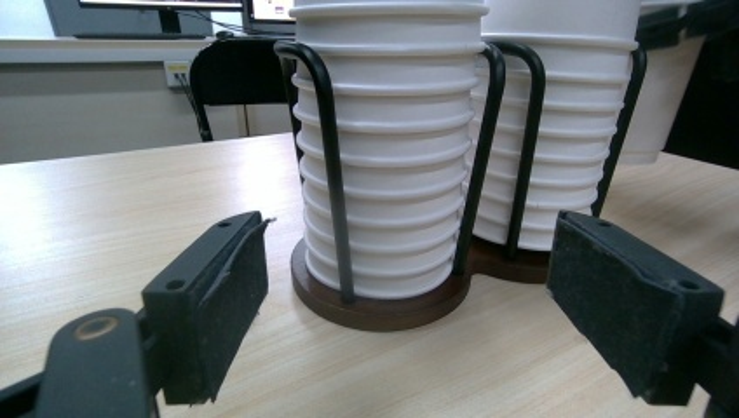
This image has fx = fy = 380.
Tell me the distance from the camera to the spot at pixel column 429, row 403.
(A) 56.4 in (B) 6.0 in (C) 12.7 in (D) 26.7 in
B
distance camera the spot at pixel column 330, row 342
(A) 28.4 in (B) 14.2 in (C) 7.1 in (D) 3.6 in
C
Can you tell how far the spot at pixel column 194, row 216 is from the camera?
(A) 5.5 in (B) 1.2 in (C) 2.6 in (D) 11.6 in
D
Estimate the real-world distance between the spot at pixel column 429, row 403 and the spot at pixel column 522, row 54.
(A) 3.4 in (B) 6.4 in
B
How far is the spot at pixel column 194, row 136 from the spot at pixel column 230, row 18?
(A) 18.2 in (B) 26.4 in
B
